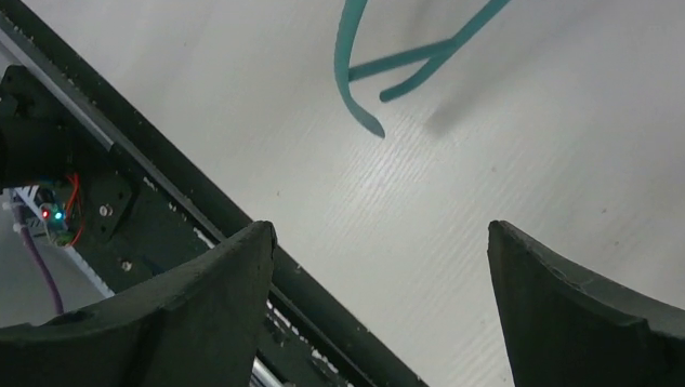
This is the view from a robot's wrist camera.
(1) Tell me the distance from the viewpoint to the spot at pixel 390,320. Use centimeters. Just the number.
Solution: 34.3
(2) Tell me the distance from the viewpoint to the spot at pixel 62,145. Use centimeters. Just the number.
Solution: 44.6
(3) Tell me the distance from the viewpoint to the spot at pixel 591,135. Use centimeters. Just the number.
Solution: 26.7
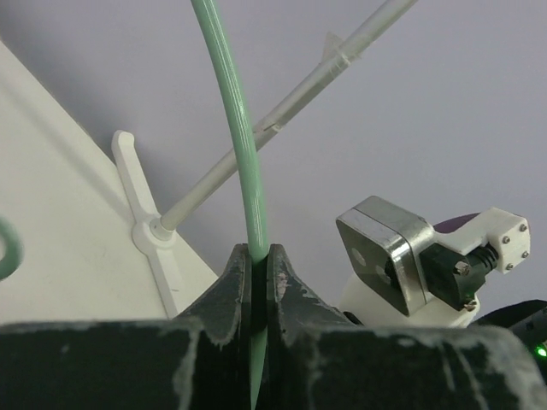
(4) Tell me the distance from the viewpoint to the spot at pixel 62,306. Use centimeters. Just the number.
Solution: 38.1
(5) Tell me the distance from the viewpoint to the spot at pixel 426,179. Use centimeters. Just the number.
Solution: 52.5
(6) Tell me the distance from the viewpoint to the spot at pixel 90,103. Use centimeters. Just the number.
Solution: 58.7
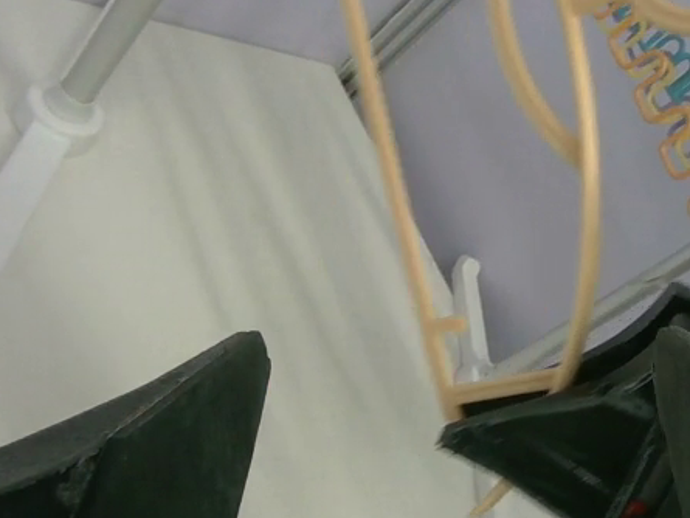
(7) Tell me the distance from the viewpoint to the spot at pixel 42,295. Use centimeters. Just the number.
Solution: 49.8
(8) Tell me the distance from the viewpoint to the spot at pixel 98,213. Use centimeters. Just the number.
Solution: 56.4
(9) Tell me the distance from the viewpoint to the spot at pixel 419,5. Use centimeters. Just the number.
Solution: 86.3
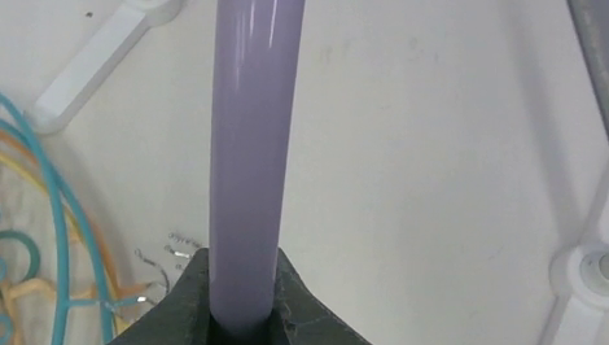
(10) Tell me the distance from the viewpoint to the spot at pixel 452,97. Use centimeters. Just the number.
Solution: 56.7
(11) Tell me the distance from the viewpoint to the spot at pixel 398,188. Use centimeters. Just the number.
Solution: 52.3
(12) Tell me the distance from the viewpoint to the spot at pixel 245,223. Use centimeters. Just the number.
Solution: 9.2
